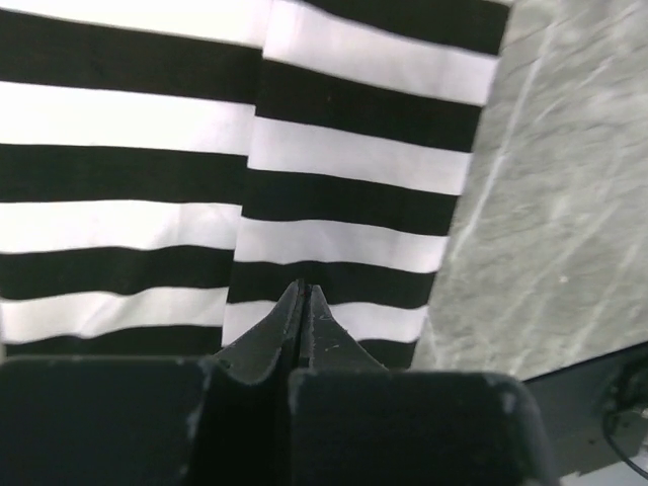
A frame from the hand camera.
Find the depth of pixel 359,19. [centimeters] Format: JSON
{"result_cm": 14.6}
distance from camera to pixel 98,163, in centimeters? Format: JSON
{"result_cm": 14.2}
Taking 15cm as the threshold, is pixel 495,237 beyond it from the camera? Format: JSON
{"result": true}
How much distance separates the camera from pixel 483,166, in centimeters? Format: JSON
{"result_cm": 18.9}
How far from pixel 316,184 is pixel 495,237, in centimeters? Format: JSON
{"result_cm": 10.6}
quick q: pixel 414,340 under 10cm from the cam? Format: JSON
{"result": false}
